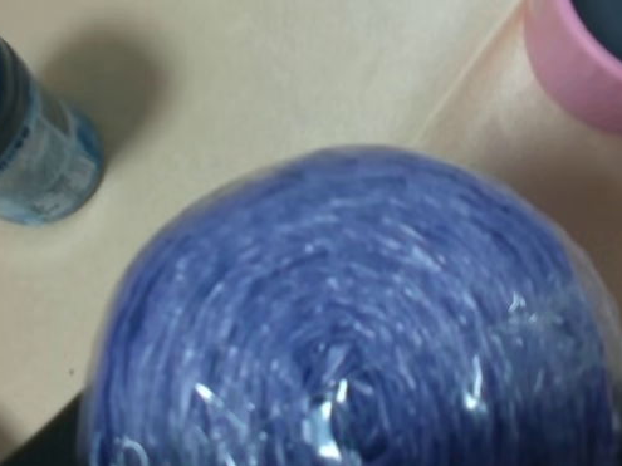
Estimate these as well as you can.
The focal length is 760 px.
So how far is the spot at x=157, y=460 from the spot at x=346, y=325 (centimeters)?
2.2 cm
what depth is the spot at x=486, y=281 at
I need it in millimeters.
77 mm
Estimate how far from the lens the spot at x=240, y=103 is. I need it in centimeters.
28.2 cm
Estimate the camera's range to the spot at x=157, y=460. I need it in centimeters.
7.2 cm
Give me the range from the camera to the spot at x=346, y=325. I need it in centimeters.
7.5 cm
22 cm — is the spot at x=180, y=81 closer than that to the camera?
no
